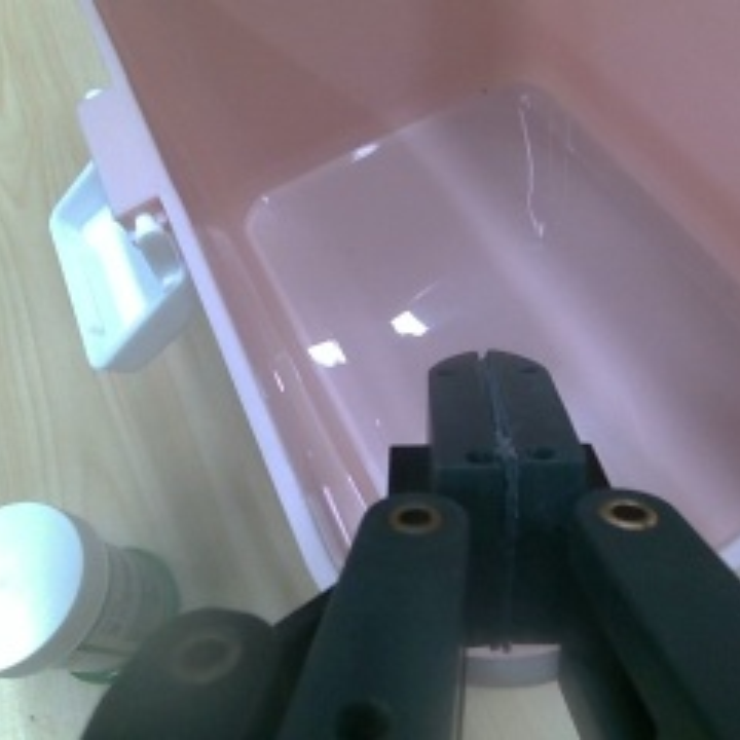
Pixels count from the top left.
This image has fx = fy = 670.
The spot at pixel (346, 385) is 0 cm above the work surface.
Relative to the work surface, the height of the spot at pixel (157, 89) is 7 cm.
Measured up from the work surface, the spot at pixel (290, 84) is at 5 cm.
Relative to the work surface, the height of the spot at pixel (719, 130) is 4 cm.
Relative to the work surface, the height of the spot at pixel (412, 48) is 4 cm.
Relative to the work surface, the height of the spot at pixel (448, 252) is 0 cm.
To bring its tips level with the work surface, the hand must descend 10 cm.
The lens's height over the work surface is 21 cm.
